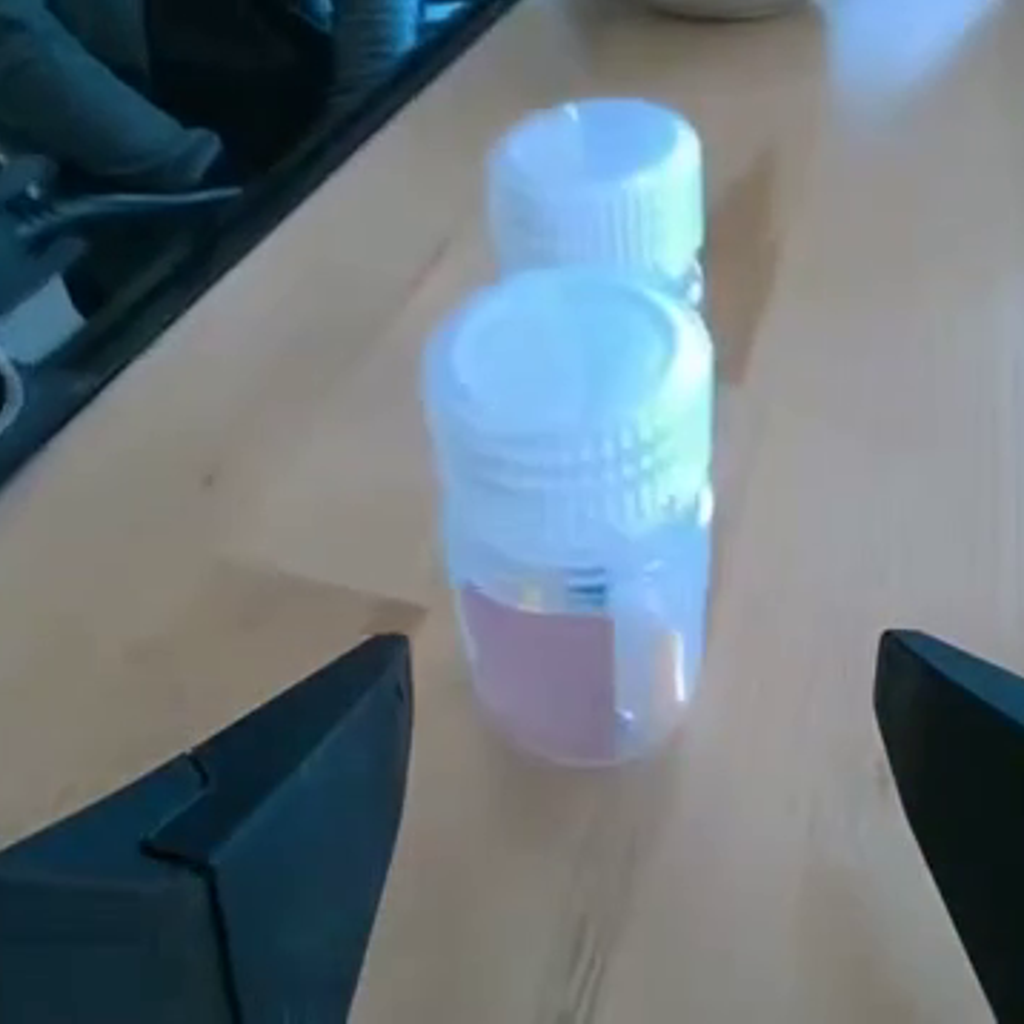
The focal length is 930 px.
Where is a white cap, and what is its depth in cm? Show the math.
Location: (599, 161)
Endpoints: (491, 182), (702, 190)
Size in the image = sqrt((702 - 491)**2 + (190 - 182)**2) = 211 px
Physical size ~ 3.1 cm
Depth = focal length * physical size / size in the image = 930 * 3.1 / 211 = 13.7 cm
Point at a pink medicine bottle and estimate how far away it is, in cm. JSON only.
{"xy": [567, 364], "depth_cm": 9.8}
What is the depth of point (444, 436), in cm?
9.9
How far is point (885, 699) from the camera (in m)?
0.104
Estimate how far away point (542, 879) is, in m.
0.121
